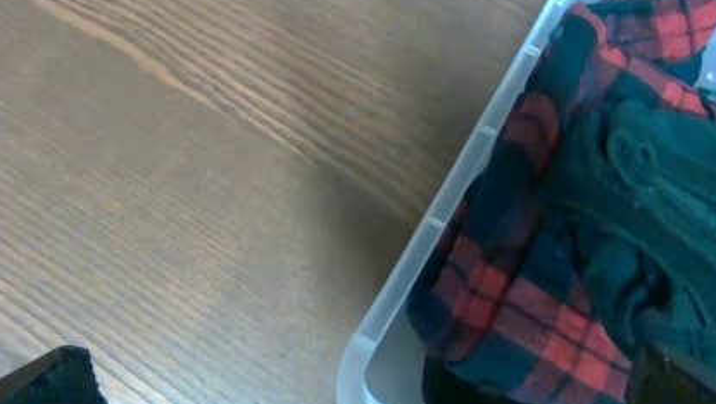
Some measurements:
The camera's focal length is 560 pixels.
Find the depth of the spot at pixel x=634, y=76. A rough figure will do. 266 mm
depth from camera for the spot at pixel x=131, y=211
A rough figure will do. 356 mm
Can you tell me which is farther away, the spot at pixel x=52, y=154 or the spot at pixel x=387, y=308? the spot at pixel x=52, y=154
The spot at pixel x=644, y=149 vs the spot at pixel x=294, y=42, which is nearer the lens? the spot at pixel x=644, y=149
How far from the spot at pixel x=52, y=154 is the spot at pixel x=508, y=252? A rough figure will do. 293 mm
